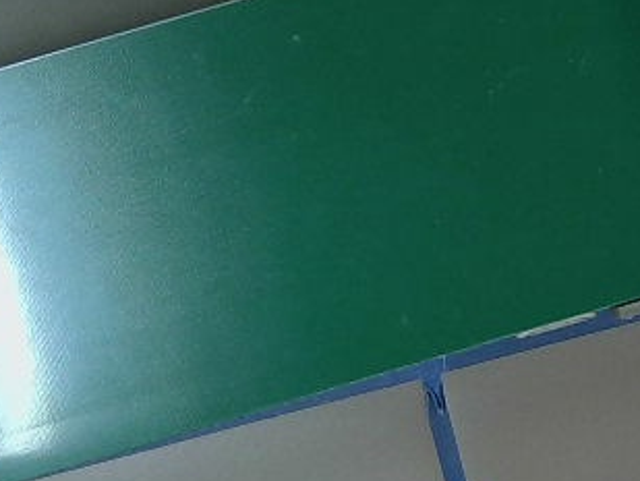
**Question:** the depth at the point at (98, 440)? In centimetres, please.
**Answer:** 38.4

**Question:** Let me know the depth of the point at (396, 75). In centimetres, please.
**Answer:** 34.9

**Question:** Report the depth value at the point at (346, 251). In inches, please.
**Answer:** 14.3

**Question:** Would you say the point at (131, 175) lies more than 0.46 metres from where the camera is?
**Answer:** nope

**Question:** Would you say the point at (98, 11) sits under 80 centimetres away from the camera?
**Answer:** yep

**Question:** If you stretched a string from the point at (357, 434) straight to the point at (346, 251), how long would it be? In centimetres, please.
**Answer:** 12.7

